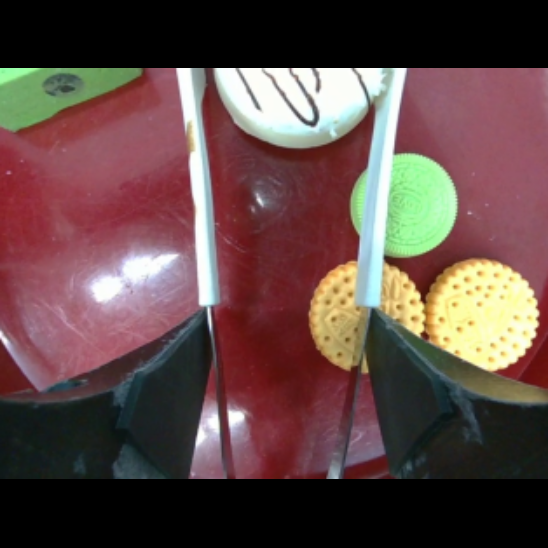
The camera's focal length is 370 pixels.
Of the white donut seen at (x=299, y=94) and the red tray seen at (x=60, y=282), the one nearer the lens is the white donut.
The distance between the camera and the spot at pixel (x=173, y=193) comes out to 16.6cm.
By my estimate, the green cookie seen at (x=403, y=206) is 15.4cm from the camera.
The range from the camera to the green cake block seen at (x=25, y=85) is 14.4cm.
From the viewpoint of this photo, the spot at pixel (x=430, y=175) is 15.4cm away.
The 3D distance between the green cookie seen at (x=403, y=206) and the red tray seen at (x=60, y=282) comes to 15.3cm.
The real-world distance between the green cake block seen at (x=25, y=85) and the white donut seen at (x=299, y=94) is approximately 10.4cm.
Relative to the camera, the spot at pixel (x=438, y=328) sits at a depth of 15.2cm.
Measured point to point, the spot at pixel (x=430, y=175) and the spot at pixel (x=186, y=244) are 10.9cm apart.
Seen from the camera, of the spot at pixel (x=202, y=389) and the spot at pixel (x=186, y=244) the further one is the spot at pixel (x=186, y=244).
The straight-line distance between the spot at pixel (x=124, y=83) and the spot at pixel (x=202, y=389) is 13.6cm.
